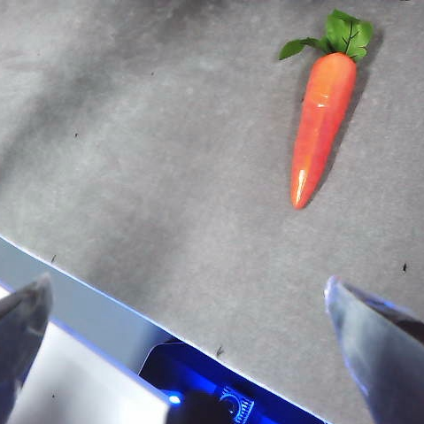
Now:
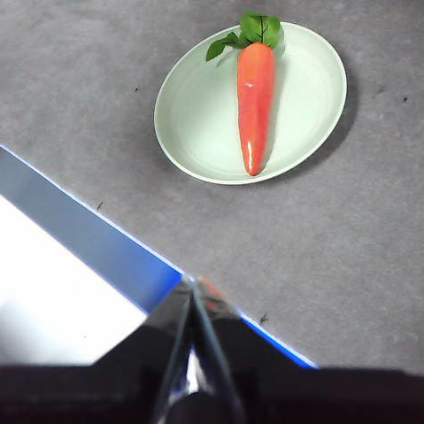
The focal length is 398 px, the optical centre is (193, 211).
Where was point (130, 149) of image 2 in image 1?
[76, 196]
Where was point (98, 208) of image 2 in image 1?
[53, 260]
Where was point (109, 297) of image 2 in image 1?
[72, 351]
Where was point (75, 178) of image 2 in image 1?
[28, 233]
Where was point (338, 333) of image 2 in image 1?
[291, 355]
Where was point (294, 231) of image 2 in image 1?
[238, 256]
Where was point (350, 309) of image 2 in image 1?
[300, 328]
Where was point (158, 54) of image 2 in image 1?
[93, 96]
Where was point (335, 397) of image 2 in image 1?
on the gripper
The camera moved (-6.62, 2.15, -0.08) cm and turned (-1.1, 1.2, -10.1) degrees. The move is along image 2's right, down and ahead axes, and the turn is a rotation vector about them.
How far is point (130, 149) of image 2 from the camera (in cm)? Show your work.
In image 1: (76, 196)
Lens distortion: small
Without the rotation = (76, 196) rotated by (1.1, -1.2, 10.1) degrees = (72, 167)
Disparity in x = 72 − 130 = -58 px
Pixels from centre = 72 − 193 = -121 px
Depth = (focal length × move right − pixels from centre × move ahead) / disparity = (398 × (-6.62) − (-121) × (-0.08)) / (-58) = (-2634.76 − 9.68) / (-58) = -2644.44 / (-58) = 45.6 cm
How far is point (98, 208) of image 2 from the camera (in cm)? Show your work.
In image 1: (53, 260)
Lens distortion: small
Without the rotation = (53, 260) rotated by (1.1, -1.2, 10.1) degrees = (38, 226)
Disparity in x = 38 − 98 = -60 px
Pixels from centre = 38 − 193 = -155 px
Depth = (focal length × move right − pixels from centre × move ahead) / disparity = (398 × (-6.62) − (-155) × (-0.08)) / (-60) = (-2634.76 − 12.4) / (-60) = -2647.16 / (-60) = 44.1 cm
